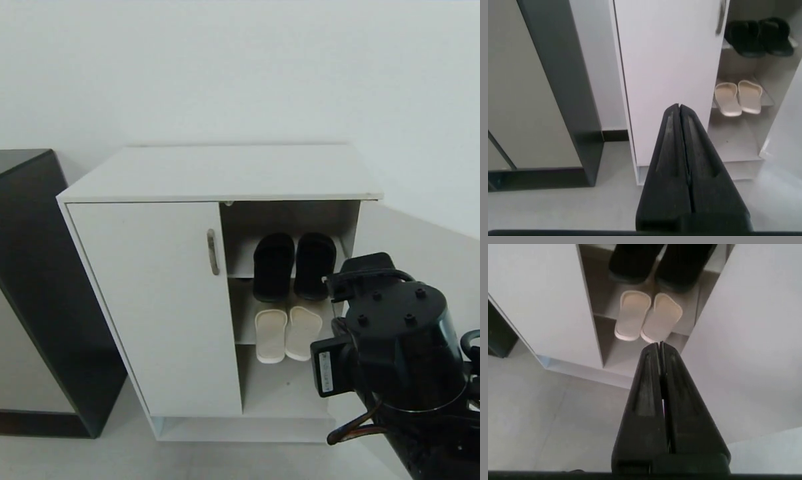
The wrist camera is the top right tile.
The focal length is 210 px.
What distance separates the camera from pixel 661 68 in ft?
1.748

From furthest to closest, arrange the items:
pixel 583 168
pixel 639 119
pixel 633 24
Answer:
pixel 583 168 > pixel 639 119 > pixel 633 24

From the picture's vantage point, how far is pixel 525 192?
2.926ft

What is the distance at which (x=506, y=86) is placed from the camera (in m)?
0.576

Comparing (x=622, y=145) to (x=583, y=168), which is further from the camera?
(x=622, y=145)

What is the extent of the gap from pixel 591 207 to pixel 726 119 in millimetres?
645

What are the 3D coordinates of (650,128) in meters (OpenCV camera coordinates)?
(0.018, 0.031, 0.664)

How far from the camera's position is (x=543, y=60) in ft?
1.739

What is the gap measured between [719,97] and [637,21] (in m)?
0.378

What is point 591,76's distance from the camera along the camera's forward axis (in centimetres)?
85.0

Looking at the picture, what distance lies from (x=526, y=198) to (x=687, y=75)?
0.774 m

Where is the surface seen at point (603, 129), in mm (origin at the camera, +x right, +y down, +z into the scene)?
(-190, 53, 1024)

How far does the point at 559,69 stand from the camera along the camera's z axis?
606 mm

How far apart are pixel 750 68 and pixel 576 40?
646 mm

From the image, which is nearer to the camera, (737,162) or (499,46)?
(499,46)

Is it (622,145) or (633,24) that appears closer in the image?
(633,24)

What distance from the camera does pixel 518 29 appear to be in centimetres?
48.3

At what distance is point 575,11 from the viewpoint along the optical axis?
708 millimetres

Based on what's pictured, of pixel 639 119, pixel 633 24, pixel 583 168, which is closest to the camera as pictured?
pixel 633 24

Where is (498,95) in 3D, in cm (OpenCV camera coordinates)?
(-37.9, -5.7, 59.8)

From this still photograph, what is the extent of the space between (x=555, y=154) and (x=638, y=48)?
1.529ft

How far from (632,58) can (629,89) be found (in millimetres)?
86

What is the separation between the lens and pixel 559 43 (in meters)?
0.609
